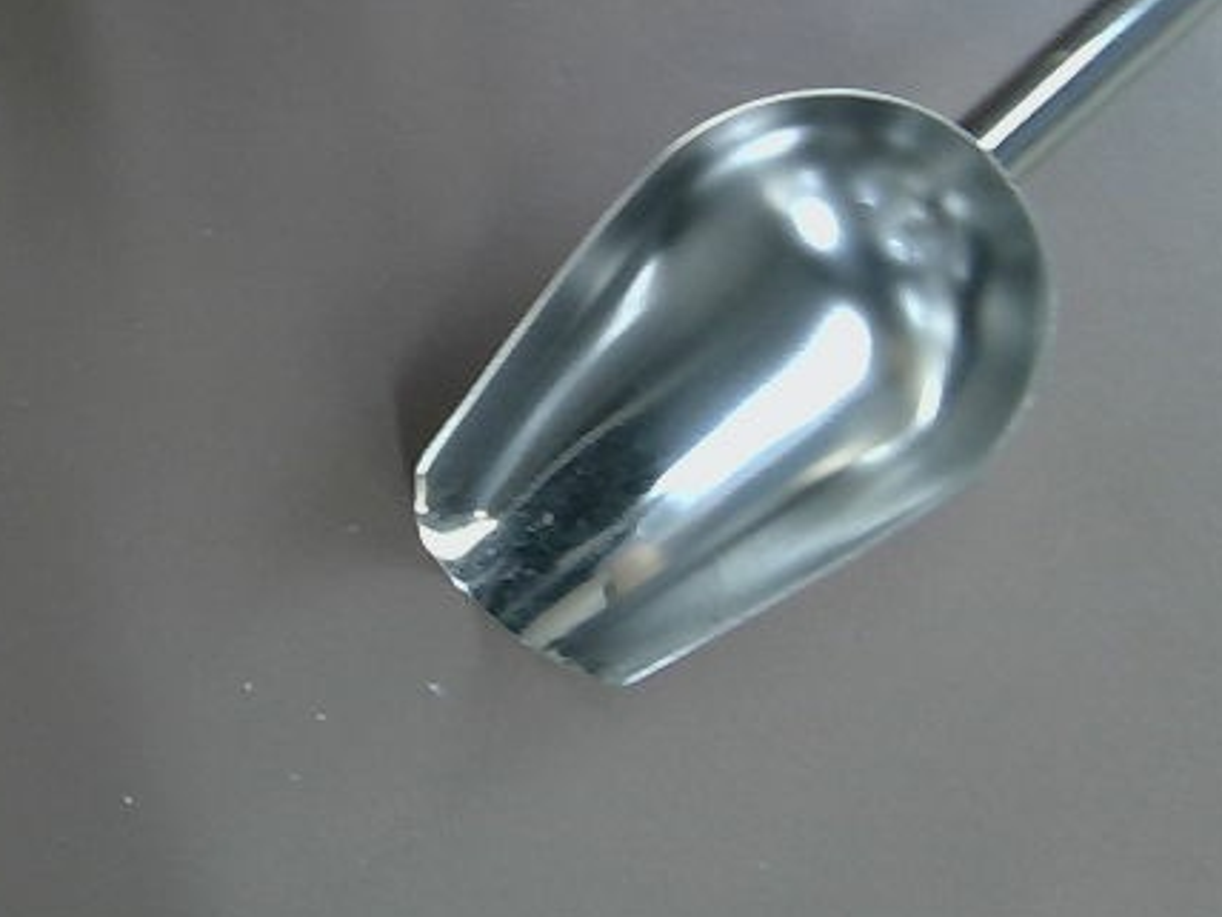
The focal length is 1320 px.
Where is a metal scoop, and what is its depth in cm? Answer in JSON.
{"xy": [780, 352], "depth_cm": 29.2}
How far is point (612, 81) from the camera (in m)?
0.315
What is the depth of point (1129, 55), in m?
0.277
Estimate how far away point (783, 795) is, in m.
0.321
